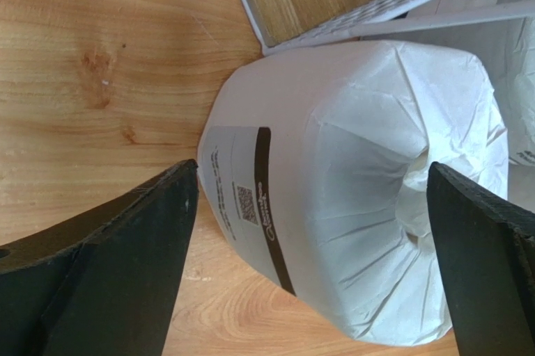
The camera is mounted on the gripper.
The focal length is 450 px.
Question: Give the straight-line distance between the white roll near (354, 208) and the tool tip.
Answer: 19 mm from the fingertips.

